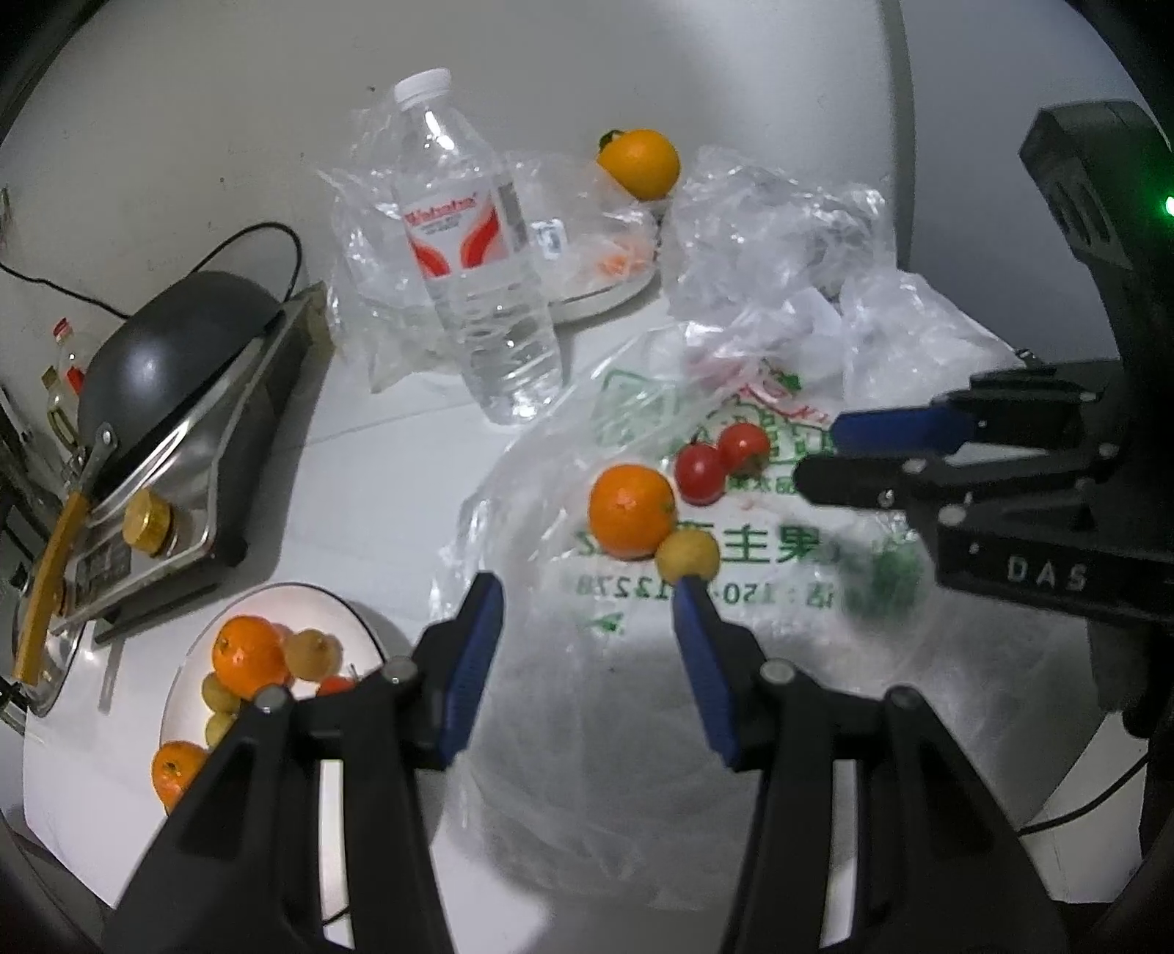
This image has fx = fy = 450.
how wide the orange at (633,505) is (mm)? My estimate is 38 mm.
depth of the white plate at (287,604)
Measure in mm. Depth: 188 mm.
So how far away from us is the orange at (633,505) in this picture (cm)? Its depth is about 18.4 cm.
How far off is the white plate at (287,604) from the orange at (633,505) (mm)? They're about 181 mm apart.
